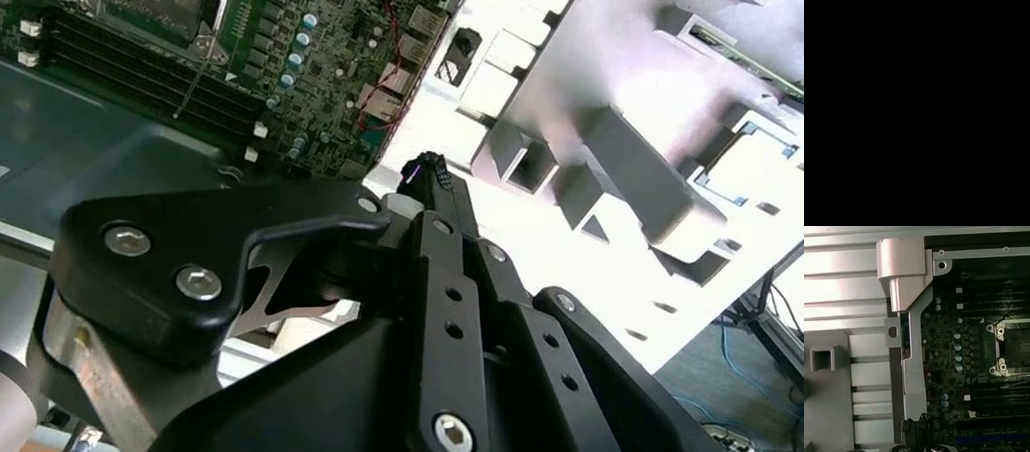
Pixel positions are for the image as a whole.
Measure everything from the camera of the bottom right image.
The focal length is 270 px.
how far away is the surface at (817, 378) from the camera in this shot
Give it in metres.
Roughly 0.360m.
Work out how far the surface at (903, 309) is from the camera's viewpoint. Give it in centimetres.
20.6cm.
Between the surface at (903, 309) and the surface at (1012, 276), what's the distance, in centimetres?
That's roughly 20.8cm.
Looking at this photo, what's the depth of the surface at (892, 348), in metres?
Roughly 0.353m.
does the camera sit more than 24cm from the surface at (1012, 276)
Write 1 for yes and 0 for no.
1
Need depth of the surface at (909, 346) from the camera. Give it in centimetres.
The camera is 21.9cm from the surface at (909, 346).
